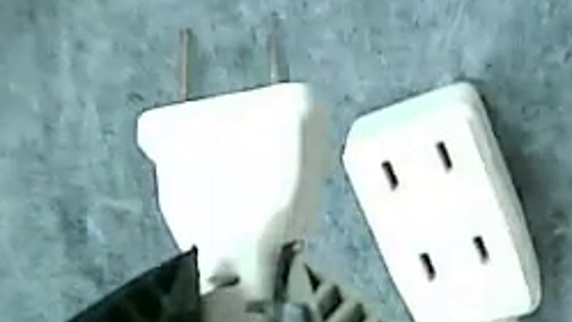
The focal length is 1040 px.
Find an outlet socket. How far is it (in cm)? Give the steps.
Location: (442, 210)
Edges: (379, 249), (517, 197)
Apparent size = sqrt((517 - 379)^2 + (249 - 197)^2) = 147 px
Physical size: about 3.1 cm
Depth = focal length * physical size / apparent size = 1040 * 3.1 / 147 = 21.9 cm
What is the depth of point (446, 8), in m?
0.219
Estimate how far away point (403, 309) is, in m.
0.246
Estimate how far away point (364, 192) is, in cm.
21.7
